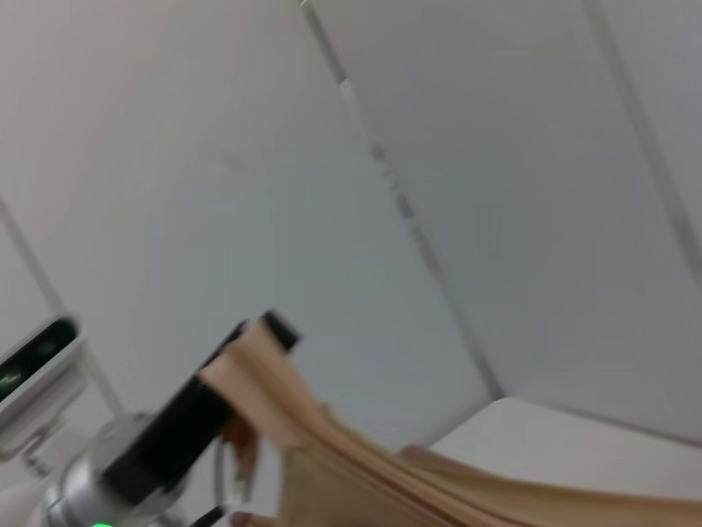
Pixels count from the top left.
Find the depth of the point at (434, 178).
I'd estimate 31.0 in.
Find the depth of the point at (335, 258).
I'd estimate 32.7 in.
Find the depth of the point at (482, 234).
I'd estimate 29.8 in.
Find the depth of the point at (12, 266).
I'd estimate 27.6 in.
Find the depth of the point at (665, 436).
I'd estimate 25.0 in.
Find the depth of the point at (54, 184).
I'd estimate 28.2 in.
